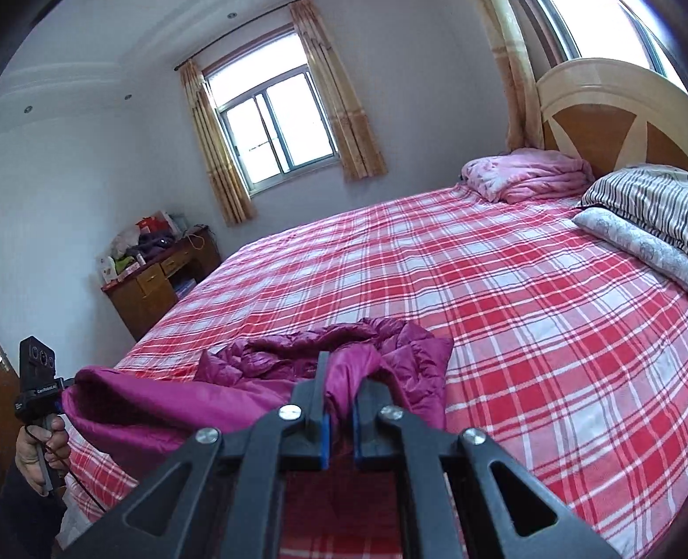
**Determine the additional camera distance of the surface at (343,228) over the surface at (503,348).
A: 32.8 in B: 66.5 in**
A

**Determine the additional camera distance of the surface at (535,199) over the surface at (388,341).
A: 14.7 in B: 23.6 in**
A

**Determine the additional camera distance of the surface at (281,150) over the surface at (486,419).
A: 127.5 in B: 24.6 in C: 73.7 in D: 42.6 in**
C

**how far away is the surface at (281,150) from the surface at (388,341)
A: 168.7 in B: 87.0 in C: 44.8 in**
B

